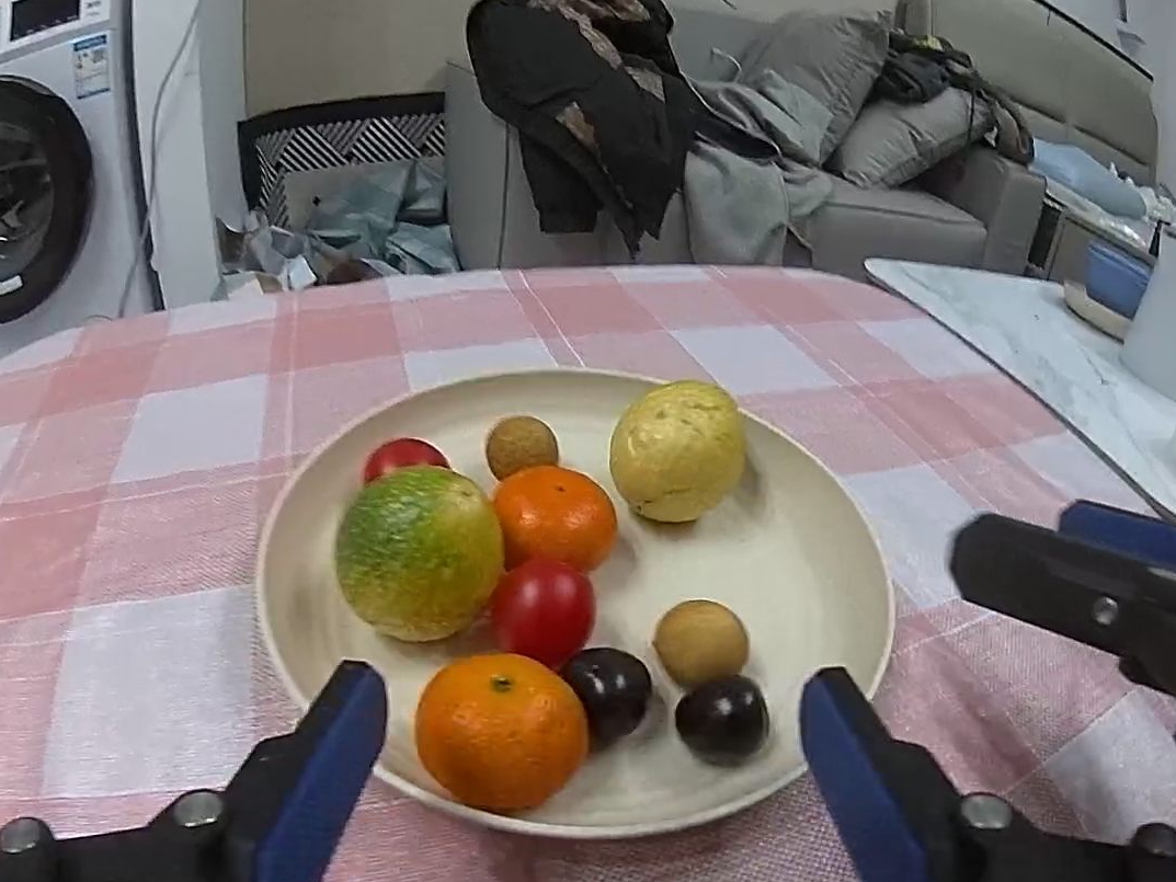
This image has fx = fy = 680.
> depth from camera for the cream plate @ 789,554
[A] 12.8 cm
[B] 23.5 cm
B
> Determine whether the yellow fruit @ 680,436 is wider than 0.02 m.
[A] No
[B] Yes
B
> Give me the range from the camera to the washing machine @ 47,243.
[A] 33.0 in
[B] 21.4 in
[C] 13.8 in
A
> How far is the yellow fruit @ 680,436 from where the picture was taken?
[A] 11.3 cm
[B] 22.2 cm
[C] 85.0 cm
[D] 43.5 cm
B
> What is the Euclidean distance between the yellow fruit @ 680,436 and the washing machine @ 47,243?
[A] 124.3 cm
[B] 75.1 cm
A
